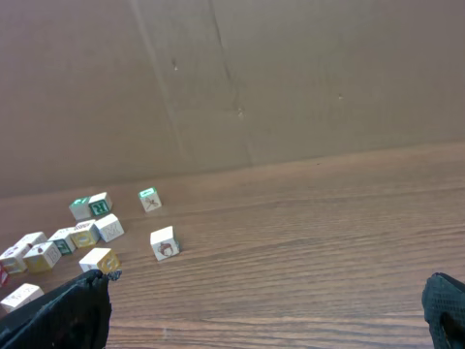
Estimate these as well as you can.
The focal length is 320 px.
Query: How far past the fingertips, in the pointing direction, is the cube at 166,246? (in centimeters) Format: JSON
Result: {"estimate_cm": 26.9}
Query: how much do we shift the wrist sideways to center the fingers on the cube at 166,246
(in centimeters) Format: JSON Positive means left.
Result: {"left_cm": 14.7}
